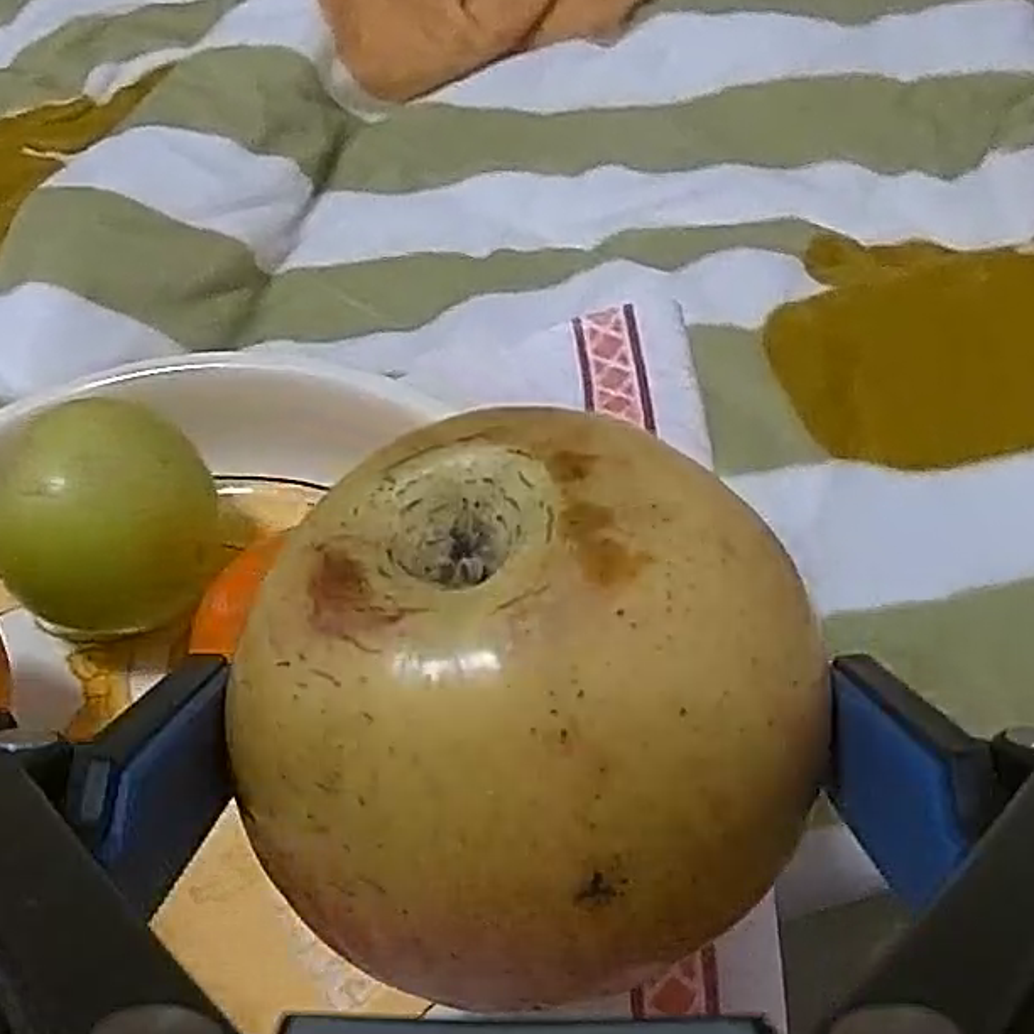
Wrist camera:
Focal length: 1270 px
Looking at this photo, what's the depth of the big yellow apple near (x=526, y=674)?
10.7 centimeters
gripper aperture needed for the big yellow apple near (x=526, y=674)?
6.0 centimeters
